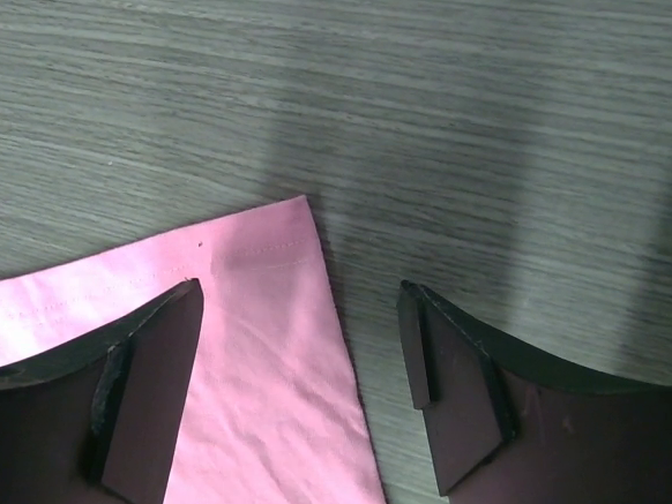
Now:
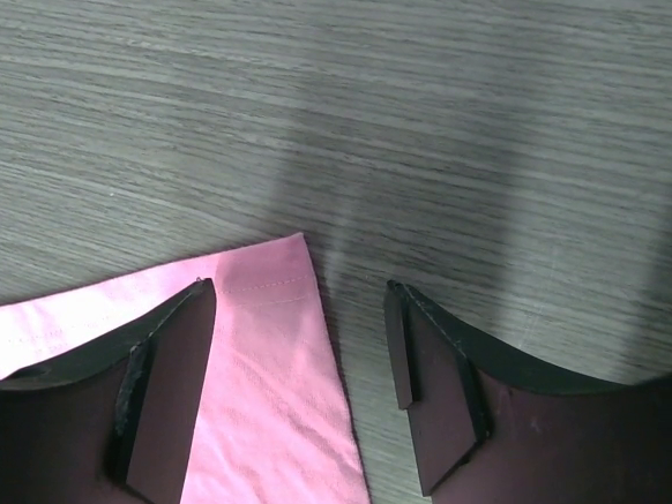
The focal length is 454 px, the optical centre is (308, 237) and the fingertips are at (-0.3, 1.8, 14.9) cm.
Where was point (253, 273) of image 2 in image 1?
[255, 237]
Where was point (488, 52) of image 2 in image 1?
[492, 5]
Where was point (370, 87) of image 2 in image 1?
[371, 44]
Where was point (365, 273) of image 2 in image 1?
[369, 235]
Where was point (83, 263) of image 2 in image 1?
[83, 235]
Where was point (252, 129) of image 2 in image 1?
[253, 92]
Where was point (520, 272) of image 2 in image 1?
[525, 230]
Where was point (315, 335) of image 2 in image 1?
[320, 299]
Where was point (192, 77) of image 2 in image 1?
[190, 40]
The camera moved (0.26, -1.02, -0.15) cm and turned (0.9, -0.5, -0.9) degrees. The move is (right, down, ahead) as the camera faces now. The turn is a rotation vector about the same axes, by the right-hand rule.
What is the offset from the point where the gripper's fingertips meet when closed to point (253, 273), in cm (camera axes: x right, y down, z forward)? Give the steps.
Same point in image 1: (255, 237)
Lens distortion: small
Corrected for the turn = (255, 237) rotated by (-0.9, 0.5, 0.9) degrees = (259, 243)
Disparity in y = 243 - 273 = -30 px
Pixels from centre = 243 - 237 = 6 px
Depth = (focal length · move down - pixels from centre · move ahead) / disparity = (454 · (-1.02) - 6 · (-0.15)) / (-30) = (-463.08 - (-0.9)) / (-30) = -462.18 / (-30) = 15.4 cm
Right of the camera = (x - centre x) · depth / focal length = (253 - 308) · 15.4 / 454 = -1.9 cm
Down from the camera = (y - centre y) · depth / focal length = (273 - 237) · 15.4 / 454 = 1.2 cm
From the fingertips = (right, down, depth) - fingertips = (-1.9, 1.2, 15.4) - (-0.3, 1.8, 14.9) = (-1.6, -0.6, 0.5) cm
Between the fingers? maybe
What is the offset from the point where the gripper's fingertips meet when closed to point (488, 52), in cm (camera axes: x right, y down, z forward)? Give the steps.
Same point in image 1: (492, 5)
Lens distortion: small
Corrected for the turn = (492, 5) rotated by (-0.9, 0.5, 0.9) degrees = (499, 16)
Disparity in y = 16 - 52 = -36 px
Pixels from centre = 16 - 237 = -221 px
Depth = (focal length · move down - pixels from centre · move ahead) / disparity = (454 · (-1.02) - (-221) · (-0.15)) / (-36) = (-463.08 - 33.15) / (-36) = -496.23 / (-36) = 13.8 cm
Right of the camera = (x - centre x) · depth / focal length = (488 - 308) · 13.8 / 454 = 5.5 cm
Down from the camera = (y - centre y) · depth / focal length = (52 - 237) · 13.8 / 454 = -5.6 cm
From the fingertips = (right, down, depth) - fingertips = (5.5, -5.6, 13.8) - (-0.3, 1.8, 14.9) = (5.8, -7.4, -1.1) cm
Between the fingers? no
